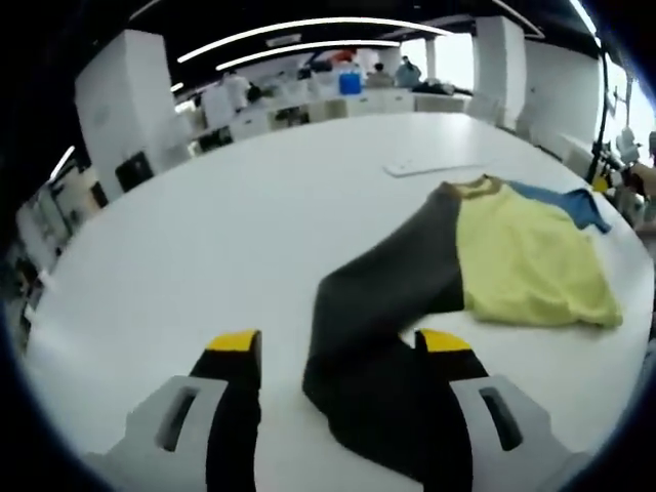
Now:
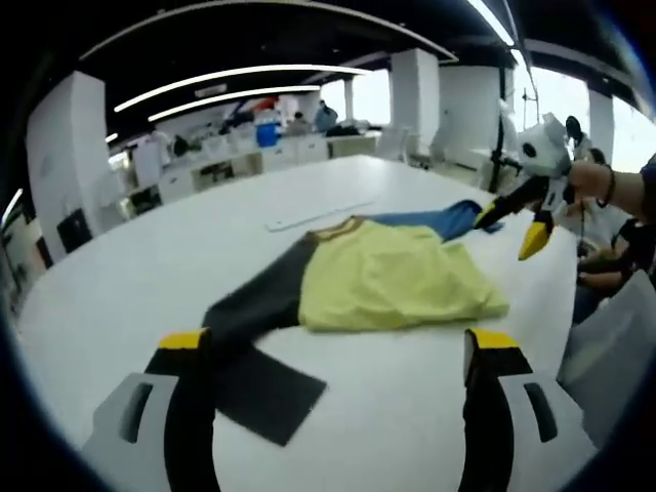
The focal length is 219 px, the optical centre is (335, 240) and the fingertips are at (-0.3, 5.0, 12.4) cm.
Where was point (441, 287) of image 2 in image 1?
[593, 283]
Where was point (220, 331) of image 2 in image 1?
[355, 308]
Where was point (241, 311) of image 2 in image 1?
[379, 281]
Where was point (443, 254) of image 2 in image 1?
[586, 244]
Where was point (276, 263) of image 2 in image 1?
[416, 219]
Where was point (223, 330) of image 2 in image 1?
[360, 307]
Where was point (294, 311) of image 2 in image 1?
[457, 288]
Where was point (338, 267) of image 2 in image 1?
[492, 237]
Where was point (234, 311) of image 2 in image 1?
[368, 280]
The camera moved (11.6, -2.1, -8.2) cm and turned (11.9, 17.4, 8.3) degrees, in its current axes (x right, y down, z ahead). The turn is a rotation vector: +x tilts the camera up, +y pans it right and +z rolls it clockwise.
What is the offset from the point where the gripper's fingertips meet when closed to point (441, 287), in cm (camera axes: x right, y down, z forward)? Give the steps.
In image 1: (593, 283)
Lens distortion: too large to triangulate
Estimated depth ≈ 26.7 cm
Right of the camera ≈ 14.3 cm
Down from the camera ≈ 6.4 cm
Offset = (right, down, depth) - fingertips = (14.3, 6.4, 26.7) - (-0.3, 5.0, 12.4) = (14.6, 1.4, 14.3) cm
Between the fingers? no
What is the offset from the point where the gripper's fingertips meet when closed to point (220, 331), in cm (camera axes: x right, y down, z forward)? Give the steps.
In image 1: (355, 308)
Lens distortion: too large to triangulate
Estimated depth ≈ 21.6 cm
Right of the camera ≈ -13.6 cm
Down from the camera ≈ 10.8 cm
Offset = (right, down, depth) - fingertips = (-13.6, 10.8, 21.6) - (-0.3, 5.0, 12.4) = (-13.3, 5.8, 9.2) cm
Between the fingers? no
